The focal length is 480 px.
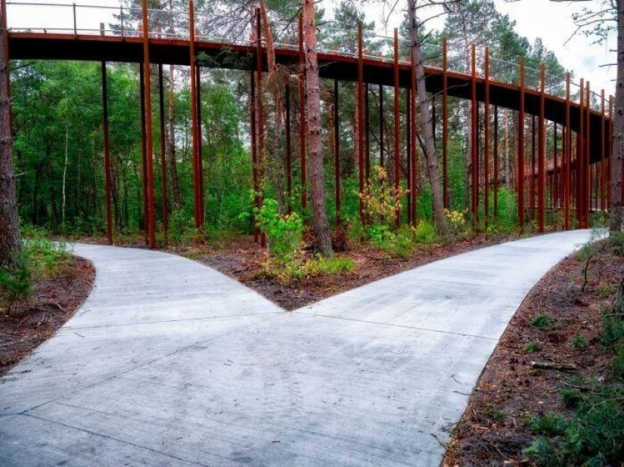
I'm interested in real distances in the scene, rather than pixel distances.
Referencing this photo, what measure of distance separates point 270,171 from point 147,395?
10.9m

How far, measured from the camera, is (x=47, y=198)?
23672 mm

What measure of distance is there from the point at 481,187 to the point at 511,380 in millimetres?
20153

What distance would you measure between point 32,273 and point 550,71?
3221cm

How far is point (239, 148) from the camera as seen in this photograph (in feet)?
69.6

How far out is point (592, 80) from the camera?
67.7 ft

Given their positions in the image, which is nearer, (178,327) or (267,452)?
(267,452)

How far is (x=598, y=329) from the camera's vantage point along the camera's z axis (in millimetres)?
4441

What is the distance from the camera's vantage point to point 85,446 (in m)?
2.51

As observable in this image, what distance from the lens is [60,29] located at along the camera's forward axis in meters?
11.0

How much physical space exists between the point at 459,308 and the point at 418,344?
1498 millimetres

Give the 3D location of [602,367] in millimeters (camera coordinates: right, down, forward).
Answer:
(2105, 973, 3514)

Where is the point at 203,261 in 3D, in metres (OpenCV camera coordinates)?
(-2.19, 0.55, 9.73)

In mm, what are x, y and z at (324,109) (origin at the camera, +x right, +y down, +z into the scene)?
(651, -6304, 24562)

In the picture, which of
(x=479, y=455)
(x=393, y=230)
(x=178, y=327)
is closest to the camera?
(x=479, y=455)

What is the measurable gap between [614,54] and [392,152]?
1740cm

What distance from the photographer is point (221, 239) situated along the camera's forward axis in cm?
1302

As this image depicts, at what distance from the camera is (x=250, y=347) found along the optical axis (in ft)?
13.9

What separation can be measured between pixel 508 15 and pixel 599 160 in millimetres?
10117

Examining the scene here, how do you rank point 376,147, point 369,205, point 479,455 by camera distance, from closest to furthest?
point 479,455
point 369,205
point 376,147

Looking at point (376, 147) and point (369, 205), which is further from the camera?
point (376, 147)

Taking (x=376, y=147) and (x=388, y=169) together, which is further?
(x=376, y=147)

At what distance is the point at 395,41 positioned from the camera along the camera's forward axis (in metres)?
13.5
